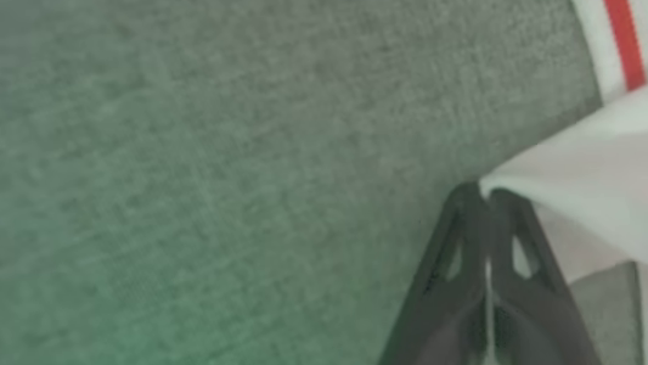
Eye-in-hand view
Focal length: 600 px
Point [234, 72] has a depth from the camera of 88 millimetres.
The estimated depth of point [302, 13] from the camera is 85 millimetres.
In this image, the depth of point [299, 151] is roughly 91 millimetres.
Measured from the camera, point [637, 229] is 85 millimetres away.
Straight-line distance, point [637, 229] to point [299, 151]: 53 millimetres.
